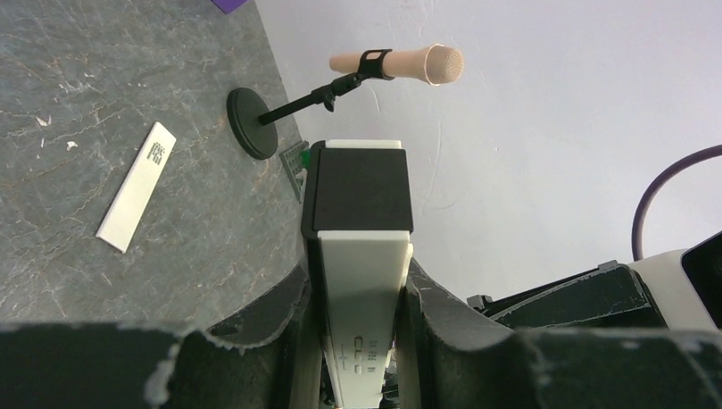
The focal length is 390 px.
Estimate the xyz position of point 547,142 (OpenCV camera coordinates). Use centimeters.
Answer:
(36.2, -12.0, 73.9)

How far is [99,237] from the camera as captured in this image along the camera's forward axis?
319 mm

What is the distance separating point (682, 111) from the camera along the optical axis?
26.77 inches

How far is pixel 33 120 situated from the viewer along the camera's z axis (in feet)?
0.967

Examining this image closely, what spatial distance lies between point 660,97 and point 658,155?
0.105m

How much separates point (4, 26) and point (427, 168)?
0.651 m

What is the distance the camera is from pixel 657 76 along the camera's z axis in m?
0.677

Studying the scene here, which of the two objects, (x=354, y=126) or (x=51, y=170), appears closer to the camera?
(x=51, y=170)

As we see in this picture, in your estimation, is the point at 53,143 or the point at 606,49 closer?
the point at 53,143

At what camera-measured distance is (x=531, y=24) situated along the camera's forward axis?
0.701 m

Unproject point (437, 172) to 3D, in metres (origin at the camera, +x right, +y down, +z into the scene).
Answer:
(0.159, -0.066, 0.794)

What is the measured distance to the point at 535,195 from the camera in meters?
0.765

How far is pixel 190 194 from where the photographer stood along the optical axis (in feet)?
1.439

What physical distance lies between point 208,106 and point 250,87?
145 millimetres

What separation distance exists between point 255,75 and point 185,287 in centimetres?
41.7

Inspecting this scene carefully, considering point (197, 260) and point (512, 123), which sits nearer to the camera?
point (197, 260)

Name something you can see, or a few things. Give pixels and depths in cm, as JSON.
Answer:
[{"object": "white remote control", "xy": [359, 285], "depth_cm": 9.3}, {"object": "thin white cover strip", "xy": [136, 187], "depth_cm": 36.8}]

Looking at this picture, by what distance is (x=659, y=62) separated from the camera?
0.671m
